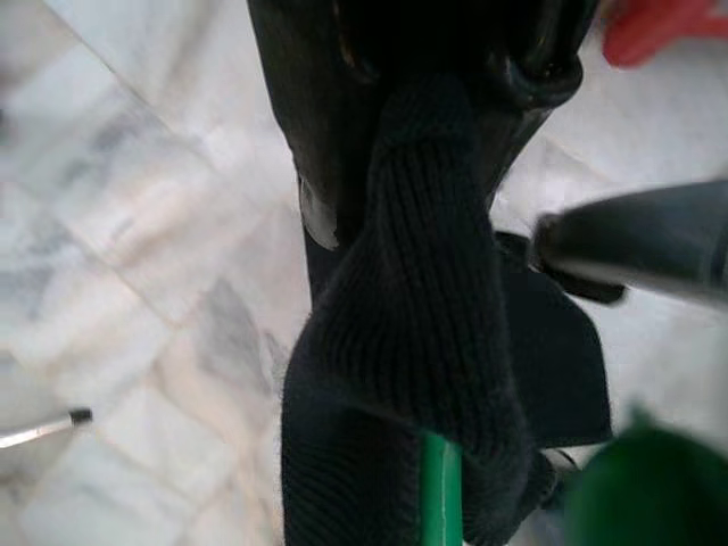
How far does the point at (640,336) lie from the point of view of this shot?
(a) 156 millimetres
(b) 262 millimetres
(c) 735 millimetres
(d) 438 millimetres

(c) 735 millimetres

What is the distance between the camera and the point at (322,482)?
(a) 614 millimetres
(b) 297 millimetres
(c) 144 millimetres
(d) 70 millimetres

(d) 70 millimetres

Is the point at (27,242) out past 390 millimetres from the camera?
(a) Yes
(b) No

(a) Yes

